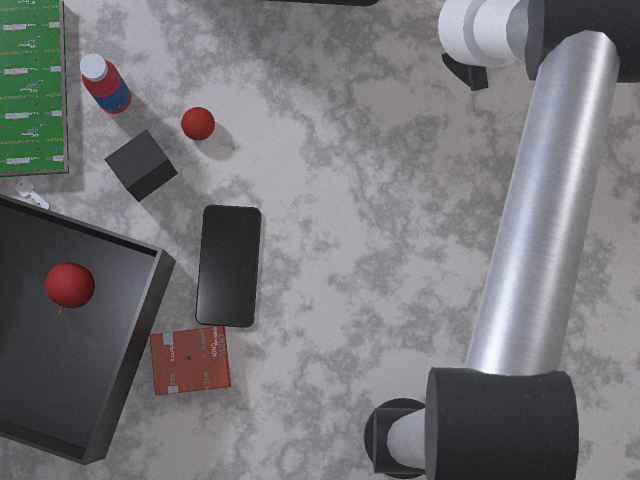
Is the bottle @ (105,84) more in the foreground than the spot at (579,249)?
no
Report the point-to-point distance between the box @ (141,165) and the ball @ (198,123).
0.10 m
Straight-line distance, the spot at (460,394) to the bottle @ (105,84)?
0.79 m
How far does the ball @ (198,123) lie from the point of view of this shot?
1.34 m
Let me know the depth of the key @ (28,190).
1.37 m
